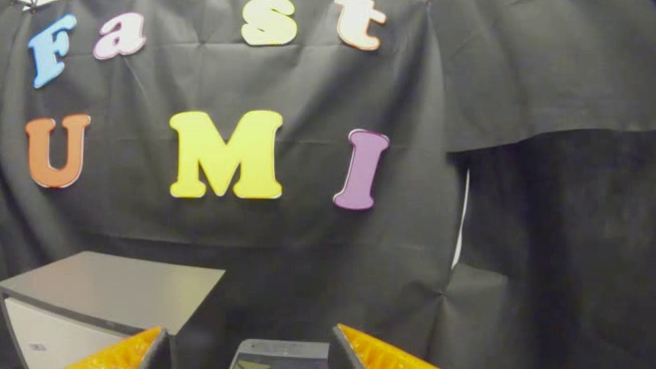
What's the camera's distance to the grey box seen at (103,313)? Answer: 36.0 cm
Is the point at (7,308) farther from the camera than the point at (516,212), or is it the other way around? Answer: The point at (516,212)
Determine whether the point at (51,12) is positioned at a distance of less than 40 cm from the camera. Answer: No
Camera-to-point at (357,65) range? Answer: 103.8 cm
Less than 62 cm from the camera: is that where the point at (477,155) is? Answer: No
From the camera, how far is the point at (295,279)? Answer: 102.9 cm
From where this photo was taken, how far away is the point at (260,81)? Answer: 98.4 cm
